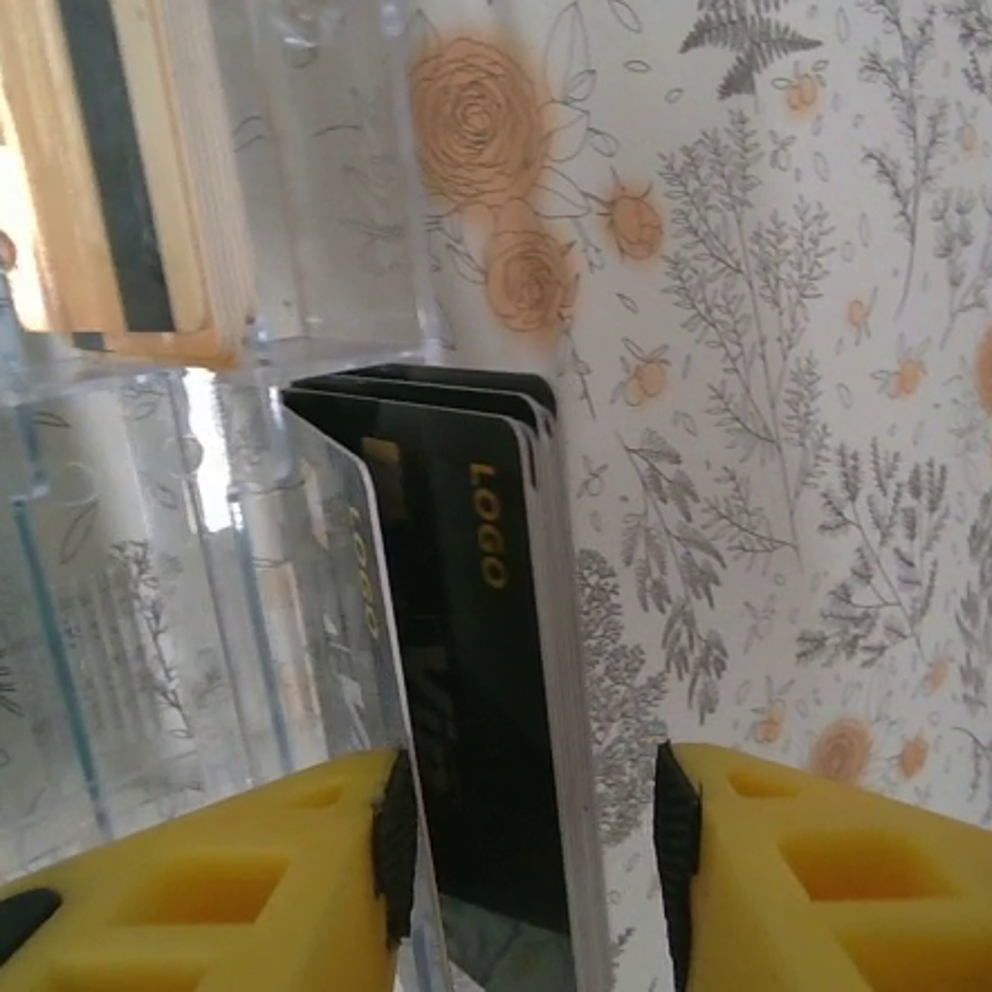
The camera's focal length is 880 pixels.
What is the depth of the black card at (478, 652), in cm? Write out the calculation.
Real size ~ 7.1 cm
Edges: (398, 403), (567, 929)
Apparent size = sqrt((567 - 398)**2 + (929 - 403)**2) = 552 px
Depth = focal length * real size / apparent size = 880 * 7.1 / 552 = 11.3 cm
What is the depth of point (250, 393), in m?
0.20
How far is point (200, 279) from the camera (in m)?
0.10
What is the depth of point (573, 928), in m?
0.11
